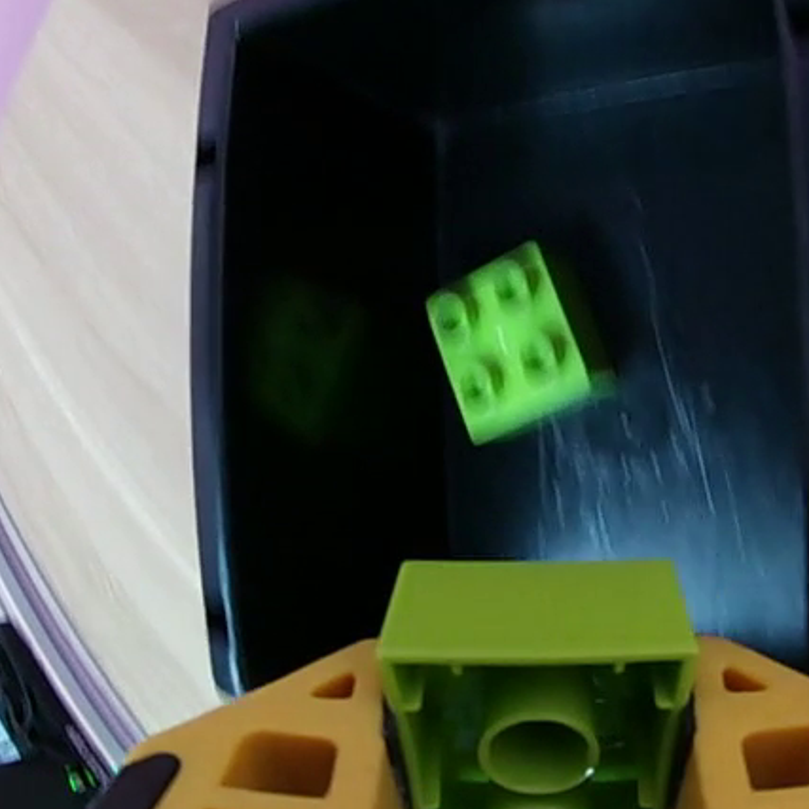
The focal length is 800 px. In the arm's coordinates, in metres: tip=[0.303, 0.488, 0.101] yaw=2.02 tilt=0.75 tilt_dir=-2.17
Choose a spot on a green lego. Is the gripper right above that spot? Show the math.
Green lego: at (539, 679)
Spot straight below the gripper: (544, 682)
Gap right in the image ≈ 0.007 m
Gap up in the image ≈ 0.005 m
Image right, in the arm's axes = (cos(yaw), sin(yaw)) = (cos(2.02), sin(2.02)) = (-0.434, 0.901)
Image up, in the arm's axes = (-sin(yaw), cos(yaw)) = (-0.901, -0.434)
Move = gap right × image right + gap up × image up = 0.007 × (-0.434, 0.901) + 0.005 × (-0.901, -0.434) = (-0.008, 0.004) m
Goal = tip + move = (0.303, 0.488) + (-0.008, 0.004) = (0.295, 0.492) m
Length of the move = √((-0.008)² + 0.004²) = 0.009 m
Lined up (within 0.02 m)? 0.009 < 0.02, so yes
